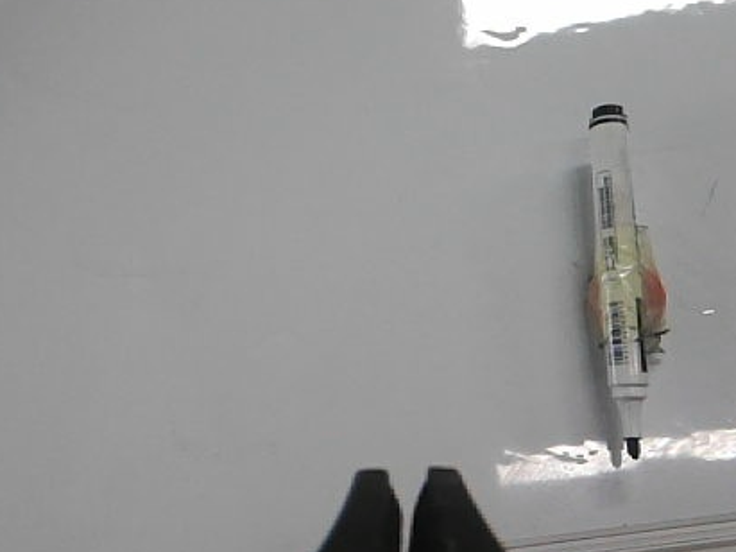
[request] Which one is more in the foreground, pixel (x=634, y=38) or pixel (x=643, y=346)?
[reply] pixel (x=643, y=346)
[request] Pixel (x=371, y=404) is how far from the camera? Answer in centimeters.
[reply] 34.6 centimeters
[request] Is the separation between pixel (x=167, y=246) and the camera under 90 centimeters? Return a boolean.
[reply] true
[request] So how far away from us is pixel (x=649, y=178) in this picture? Answer in centimeters.
[reply] 36.5 centimeters
[request] Report the depth value at pixel (x=514, y=314). Answer in centimeters.
[reply] 35.2 centimeters
[request] What depth does the camera see pixel (x=427, y=303) at? Answer in centimeters.
[reply] 35.6 centimeters
